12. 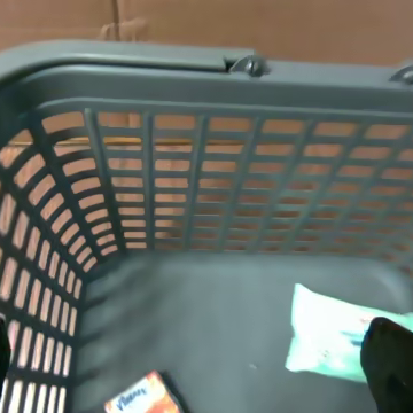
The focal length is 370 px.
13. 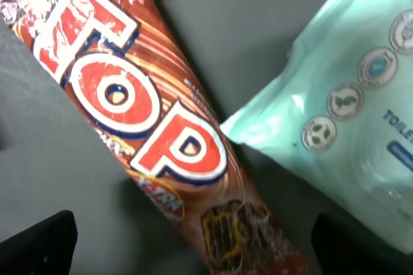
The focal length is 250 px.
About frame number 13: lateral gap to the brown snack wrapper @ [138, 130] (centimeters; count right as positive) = -1.9
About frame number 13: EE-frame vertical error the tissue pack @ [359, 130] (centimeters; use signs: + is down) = -3.2
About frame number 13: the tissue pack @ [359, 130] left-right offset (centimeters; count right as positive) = 6.7
